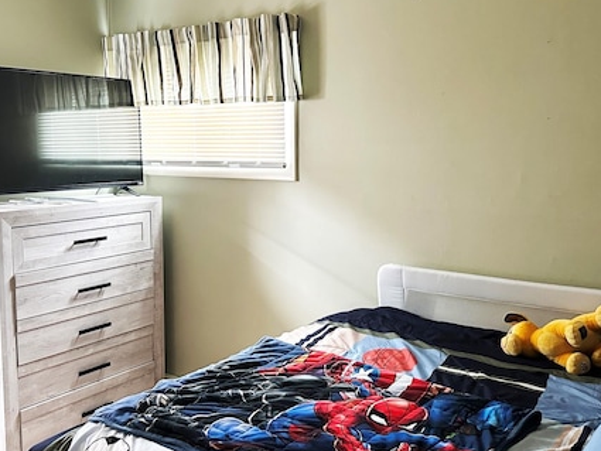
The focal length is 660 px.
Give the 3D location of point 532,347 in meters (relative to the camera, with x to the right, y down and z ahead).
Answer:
(0.83, 0.44, 2.35)

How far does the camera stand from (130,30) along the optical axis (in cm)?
378

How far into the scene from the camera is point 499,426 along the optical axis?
1.79 m

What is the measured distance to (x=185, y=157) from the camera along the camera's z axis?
12.1ft

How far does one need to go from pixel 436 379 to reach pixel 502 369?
0.80 ft

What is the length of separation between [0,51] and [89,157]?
0.68 meters

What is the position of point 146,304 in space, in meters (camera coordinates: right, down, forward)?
(-0.81, 0.42, 3.51)

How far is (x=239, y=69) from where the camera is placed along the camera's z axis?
10.7ft

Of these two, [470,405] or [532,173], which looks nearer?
[470,405]

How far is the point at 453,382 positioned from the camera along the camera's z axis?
219cm

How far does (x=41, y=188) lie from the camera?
3.20m

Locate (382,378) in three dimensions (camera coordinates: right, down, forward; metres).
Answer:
(0.27, 0.49, 2.14)

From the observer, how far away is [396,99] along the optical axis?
9.34ft

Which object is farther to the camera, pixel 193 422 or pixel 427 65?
pixel 427 65

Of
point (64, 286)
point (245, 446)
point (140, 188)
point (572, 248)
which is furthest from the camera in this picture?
point (140, 188)

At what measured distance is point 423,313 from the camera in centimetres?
283

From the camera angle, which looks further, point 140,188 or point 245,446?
point 140,188

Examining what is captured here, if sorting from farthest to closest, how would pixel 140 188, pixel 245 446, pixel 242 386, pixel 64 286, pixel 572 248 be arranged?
pixel 140 188 > pixel 64 286 > pixel 572 248 > pixel 242 386 > pixel 245 446

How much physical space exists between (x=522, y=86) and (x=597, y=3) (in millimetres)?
391

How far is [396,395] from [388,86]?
1414mm

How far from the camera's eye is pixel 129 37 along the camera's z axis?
367cm

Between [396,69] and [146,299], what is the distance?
176cm

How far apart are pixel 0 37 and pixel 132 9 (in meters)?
0.75
